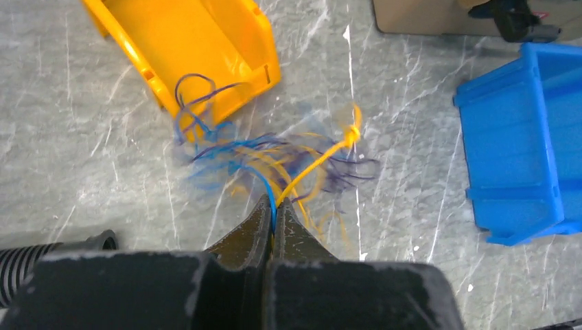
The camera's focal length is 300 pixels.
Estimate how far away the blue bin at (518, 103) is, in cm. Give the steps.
Real span ≈ 22.2 cm
Opposite edges: (518, 59), (518, 243)
Span in the image = 243 - 59 = 184 px
Distance = focal length · real span / span in the image = 300 · 22.2 / 184 = 36.2 cm
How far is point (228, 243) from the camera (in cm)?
8.7
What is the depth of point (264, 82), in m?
0.31
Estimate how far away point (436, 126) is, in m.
0.42
